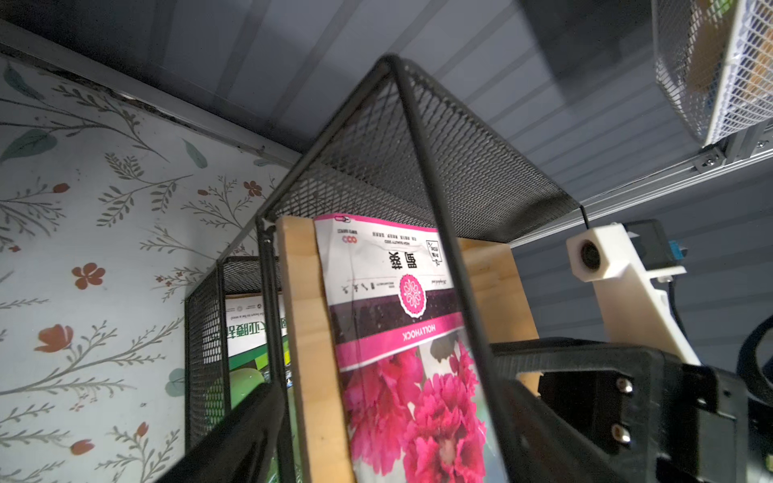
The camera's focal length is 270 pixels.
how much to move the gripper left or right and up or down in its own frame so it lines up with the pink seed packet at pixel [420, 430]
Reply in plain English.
Go 1.7 centimeters right and 5.2 centimeters down.
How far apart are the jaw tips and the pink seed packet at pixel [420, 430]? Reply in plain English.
Close to 5.7 centimeters.
